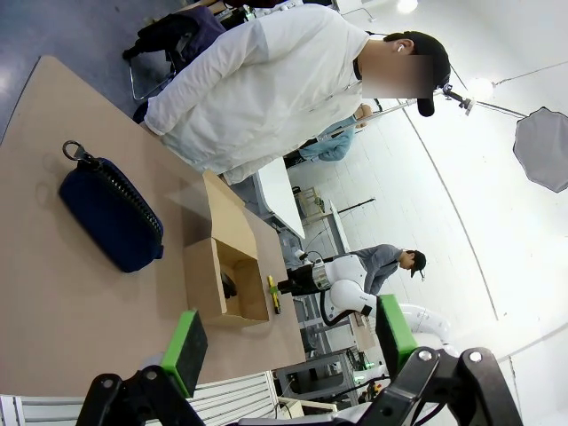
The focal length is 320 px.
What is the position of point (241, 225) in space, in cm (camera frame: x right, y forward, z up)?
(-12.4, 91.5, -2.4)

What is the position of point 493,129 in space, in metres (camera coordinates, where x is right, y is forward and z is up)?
(3.163, 4.060, 1.346)

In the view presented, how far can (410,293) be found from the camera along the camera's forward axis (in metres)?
3.99

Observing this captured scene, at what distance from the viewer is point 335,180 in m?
4.87

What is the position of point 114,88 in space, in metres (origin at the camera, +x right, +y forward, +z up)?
(-1.266, 2.027, 0.961)

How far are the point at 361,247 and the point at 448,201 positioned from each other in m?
1.42

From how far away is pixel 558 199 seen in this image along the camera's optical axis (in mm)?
3384

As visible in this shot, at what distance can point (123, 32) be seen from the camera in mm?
2320

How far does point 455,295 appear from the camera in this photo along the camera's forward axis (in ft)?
12.23

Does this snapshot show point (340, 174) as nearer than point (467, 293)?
No

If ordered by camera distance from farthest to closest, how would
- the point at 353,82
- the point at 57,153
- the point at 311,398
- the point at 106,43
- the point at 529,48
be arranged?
the point at 529,48 > the point at 311,398 > the point at 106,43 > the point at 353,82 > the point at 57,153

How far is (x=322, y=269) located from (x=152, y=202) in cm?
64.2

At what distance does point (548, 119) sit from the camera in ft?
5.22

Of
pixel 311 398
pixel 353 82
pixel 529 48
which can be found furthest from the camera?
pixel 529 48

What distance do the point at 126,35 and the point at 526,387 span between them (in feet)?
19.43

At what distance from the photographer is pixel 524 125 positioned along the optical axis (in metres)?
1.78

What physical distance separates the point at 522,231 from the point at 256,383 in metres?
4.21

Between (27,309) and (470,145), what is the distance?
16.744ft

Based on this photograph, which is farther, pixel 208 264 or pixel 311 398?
pixel 311 398

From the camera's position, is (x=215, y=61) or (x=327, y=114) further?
(x=327, y=114)

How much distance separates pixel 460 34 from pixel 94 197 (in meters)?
5.64

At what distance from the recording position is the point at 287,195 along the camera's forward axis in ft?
6.23

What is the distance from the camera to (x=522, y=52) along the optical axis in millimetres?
3572
